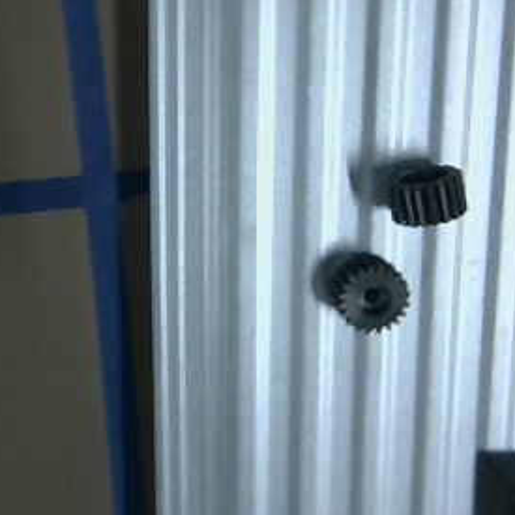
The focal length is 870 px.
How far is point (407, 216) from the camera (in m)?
0.254
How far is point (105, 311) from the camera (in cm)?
27.7
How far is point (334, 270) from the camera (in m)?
0.274
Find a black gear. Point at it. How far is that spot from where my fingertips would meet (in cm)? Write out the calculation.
Where the fingertips would meet: at (204, 474), depth ~ 16.0 cm
Black gear: at (367, 291), depth ~ 27.0 cm
Forward = object depth - fingertip depth = 27.0 - 16.0 = 11.0 cm
Right of the fingertips ~ 5.9 cm
Down from the fingertips ~ -1.7 cm
Distance = sqrt(forward**2 + right**2 + down**2) = sqrt(11.0**2 + 5.9**2 + (-1.7)**2) = 12.6 cm
